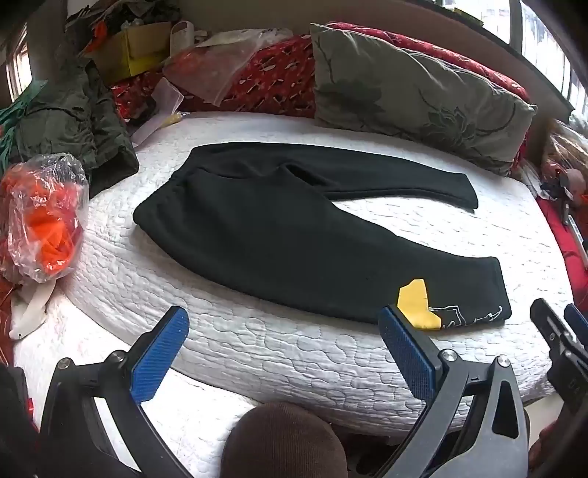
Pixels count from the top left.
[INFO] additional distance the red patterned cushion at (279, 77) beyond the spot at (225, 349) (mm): 298
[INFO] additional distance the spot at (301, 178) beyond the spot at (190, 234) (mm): 50
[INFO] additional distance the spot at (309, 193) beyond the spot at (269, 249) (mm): 41
